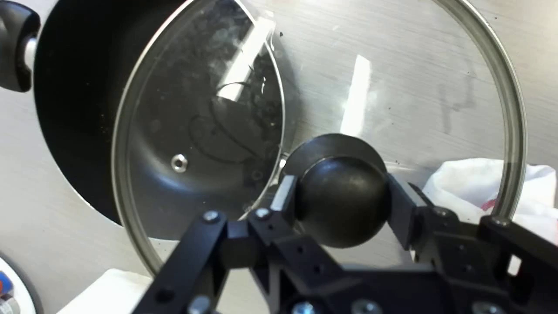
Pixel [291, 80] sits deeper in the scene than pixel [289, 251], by 10 inches.
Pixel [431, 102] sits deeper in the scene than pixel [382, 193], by 7 inches.
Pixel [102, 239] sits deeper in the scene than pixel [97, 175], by 5 inches.
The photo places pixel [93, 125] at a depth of 14 inches.
